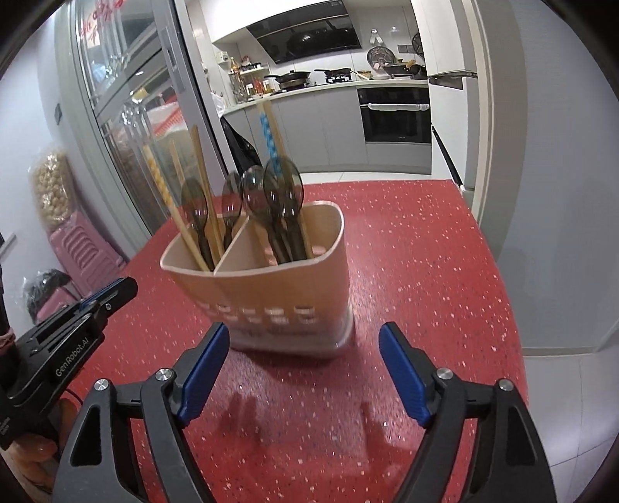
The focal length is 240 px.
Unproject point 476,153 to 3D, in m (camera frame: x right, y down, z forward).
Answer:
(0.381, -0.245, 0.382)

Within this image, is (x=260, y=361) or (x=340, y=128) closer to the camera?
(x=260, y=361)

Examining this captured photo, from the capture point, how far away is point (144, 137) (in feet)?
2.021

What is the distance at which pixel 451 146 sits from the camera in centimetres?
55.9

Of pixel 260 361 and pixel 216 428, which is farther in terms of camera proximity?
pixel 260 361

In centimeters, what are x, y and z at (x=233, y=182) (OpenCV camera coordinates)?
(-6.3, -7.4, 19.9)

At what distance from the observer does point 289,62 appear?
5.637ft

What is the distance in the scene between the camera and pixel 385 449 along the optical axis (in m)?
0.148

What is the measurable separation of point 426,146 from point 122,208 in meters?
2.030

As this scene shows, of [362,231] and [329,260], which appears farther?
[362,231]

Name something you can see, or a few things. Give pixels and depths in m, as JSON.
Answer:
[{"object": "red speckled table", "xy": [406, 271], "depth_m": 0.289}, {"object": "oven", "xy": [395, 116], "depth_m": 1.425}, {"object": "beige two-compartment utensil holder", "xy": [271, 294], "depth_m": 0.169}]

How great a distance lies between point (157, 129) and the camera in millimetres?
621

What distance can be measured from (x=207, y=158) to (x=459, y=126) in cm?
67.4

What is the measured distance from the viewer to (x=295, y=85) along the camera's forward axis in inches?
65.79

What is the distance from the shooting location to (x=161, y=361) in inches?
10.26

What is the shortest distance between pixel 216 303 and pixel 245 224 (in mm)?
75

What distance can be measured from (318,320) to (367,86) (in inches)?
71.82

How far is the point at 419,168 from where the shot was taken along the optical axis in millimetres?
1636
